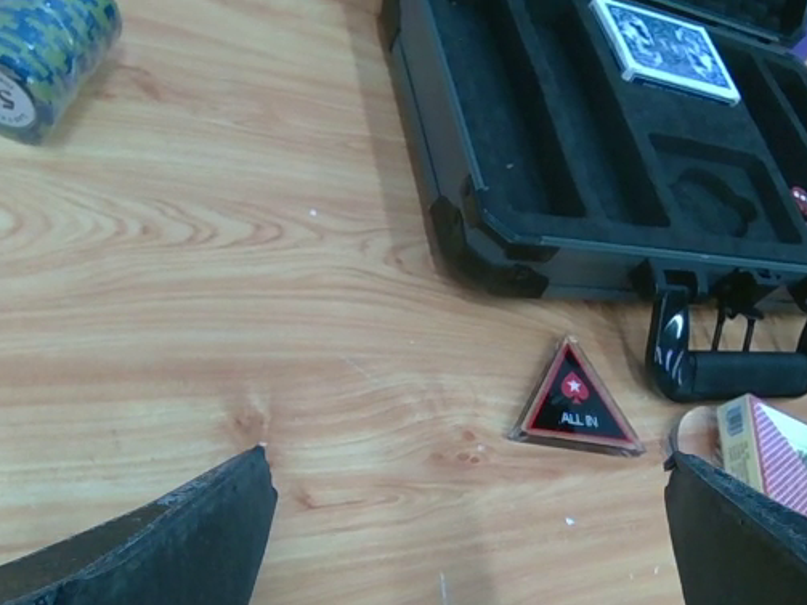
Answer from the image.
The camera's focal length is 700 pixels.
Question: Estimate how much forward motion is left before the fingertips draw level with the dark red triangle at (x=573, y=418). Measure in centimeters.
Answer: 11.1 cm

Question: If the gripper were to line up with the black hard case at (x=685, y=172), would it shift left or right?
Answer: right

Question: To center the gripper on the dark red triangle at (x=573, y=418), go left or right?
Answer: right

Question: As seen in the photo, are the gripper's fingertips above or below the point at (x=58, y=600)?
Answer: above

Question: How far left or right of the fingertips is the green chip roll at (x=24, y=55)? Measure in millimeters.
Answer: left 164 mm

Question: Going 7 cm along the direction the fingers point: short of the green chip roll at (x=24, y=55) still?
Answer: yep

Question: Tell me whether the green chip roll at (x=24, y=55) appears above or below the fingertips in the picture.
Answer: above

